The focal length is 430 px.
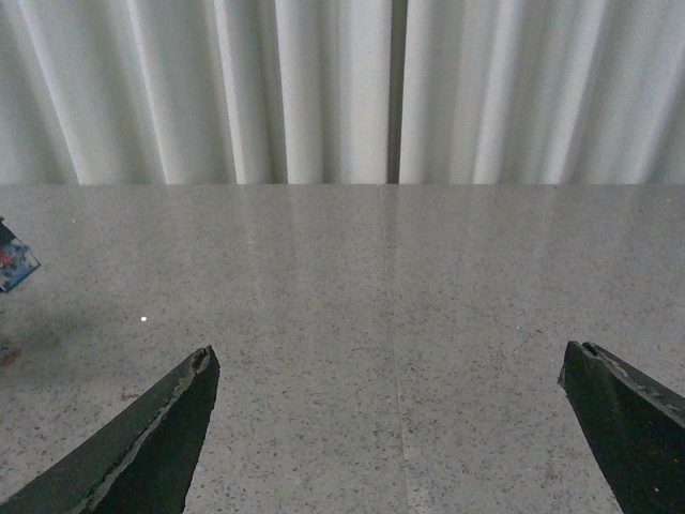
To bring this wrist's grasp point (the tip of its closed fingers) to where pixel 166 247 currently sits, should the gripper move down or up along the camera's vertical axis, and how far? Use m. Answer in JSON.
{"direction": "up", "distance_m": 0.039}

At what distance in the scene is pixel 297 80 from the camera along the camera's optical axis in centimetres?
60.6

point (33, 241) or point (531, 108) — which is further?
point (531, 108)

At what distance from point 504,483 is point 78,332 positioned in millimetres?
342

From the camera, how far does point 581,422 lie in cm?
9.4

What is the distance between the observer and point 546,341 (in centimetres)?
34.6

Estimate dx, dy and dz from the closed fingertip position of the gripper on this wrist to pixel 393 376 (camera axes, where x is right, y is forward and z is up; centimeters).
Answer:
(2.9, 21.2, -6.1)

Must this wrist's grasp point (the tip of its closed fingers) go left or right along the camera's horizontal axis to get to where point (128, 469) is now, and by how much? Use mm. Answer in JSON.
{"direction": "left", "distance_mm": 41}

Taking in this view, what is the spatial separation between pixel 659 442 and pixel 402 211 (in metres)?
0.507

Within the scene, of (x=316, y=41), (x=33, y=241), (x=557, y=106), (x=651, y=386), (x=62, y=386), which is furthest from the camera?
(x=557, y=106)

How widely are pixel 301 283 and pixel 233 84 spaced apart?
0.348 m

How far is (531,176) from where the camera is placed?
699mm

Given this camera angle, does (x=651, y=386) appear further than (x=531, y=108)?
No

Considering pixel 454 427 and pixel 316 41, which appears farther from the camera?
pixel 316 41

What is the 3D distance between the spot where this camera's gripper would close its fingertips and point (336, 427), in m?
0.193

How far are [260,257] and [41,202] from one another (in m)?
0.382

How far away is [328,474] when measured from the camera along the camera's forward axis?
246 mm

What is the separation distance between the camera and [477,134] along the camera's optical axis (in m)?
0.652

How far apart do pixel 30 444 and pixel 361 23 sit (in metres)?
0.572

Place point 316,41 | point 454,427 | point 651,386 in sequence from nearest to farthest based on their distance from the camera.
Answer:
1. point 651,386
2. point 454,427
3. point 316,41

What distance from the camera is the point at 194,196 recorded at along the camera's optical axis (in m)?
0.623

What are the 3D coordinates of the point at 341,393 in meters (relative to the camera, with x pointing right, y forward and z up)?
(-0.001, 0.299, -0.092)

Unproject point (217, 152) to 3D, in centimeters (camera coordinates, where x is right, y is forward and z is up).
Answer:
(-20.6, 70.0, 18.0)

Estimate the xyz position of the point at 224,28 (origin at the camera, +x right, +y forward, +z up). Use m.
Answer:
(-0.158, 0.564, 0.312)

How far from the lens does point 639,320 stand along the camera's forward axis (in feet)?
1.205

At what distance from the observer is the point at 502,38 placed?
22.56 inches

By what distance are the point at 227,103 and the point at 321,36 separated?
0.537ft
